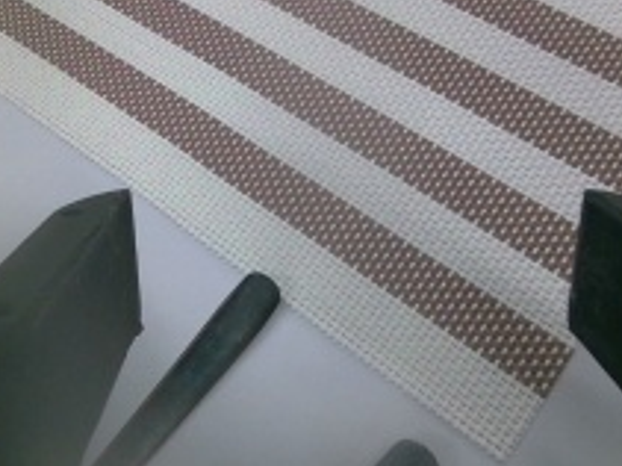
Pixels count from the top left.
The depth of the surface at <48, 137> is 0.16m.
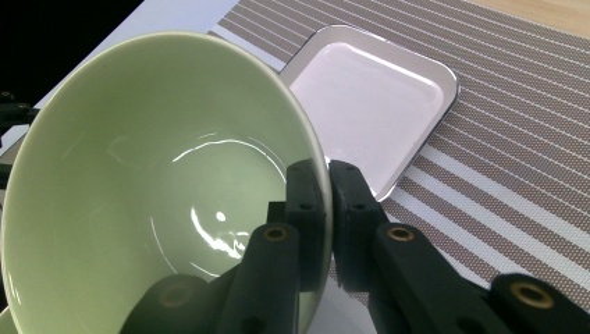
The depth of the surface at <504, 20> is 0.28m.
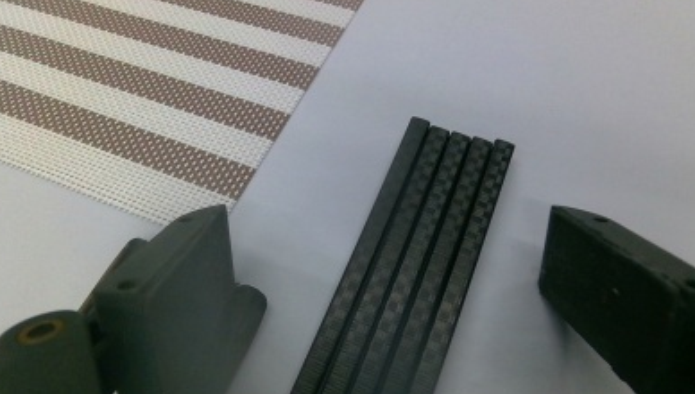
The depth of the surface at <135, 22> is 0.15m.
